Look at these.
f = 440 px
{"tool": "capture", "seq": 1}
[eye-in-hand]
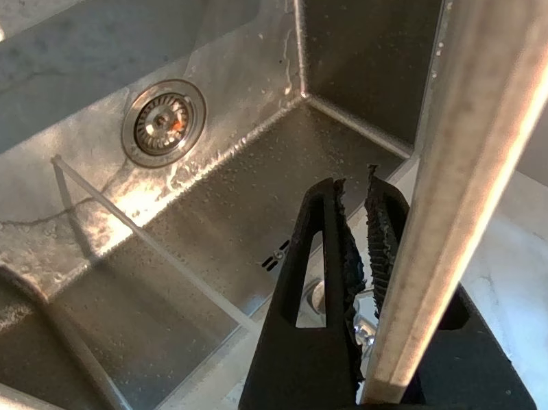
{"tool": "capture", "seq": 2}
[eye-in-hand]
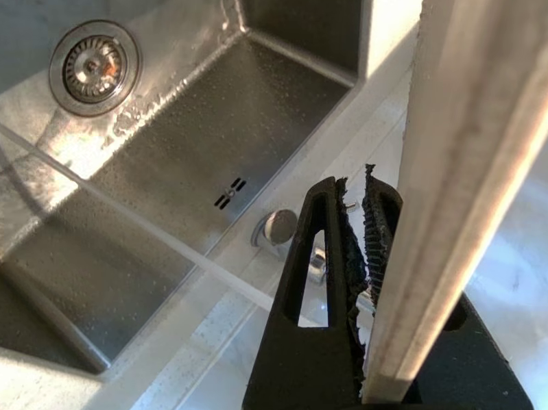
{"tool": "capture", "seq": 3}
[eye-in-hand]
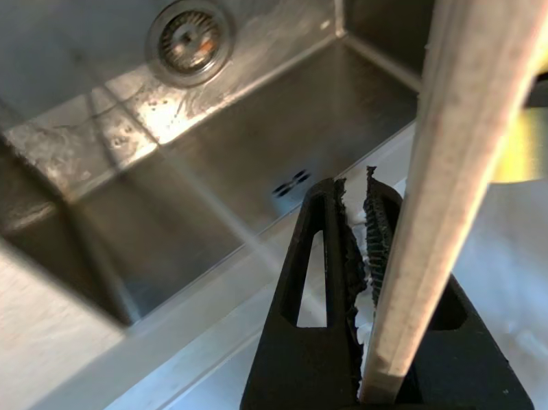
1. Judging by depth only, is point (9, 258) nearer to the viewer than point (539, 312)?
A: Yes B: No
A
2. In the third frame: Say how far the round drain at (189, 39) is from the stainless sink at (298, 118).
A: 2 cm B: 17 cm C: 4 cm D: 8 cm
B
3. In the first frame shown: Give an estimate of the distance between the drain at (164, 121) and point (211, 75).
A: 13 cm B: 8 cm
B
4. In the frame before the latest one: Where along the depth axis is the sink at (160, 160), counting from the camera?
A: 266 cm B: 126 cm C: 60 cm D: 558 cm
C
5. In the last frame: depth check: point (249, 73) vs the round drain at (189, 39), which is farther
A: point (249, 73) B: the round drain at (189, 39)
A
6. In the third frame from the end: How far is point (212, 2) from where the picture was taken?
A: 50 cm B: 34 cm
A
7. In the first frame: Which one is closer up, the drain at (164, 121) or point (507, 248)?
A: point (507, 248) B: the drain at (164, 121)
B
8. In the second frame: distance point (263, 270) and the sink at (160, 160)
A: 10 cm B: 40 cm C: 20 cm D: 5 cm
C
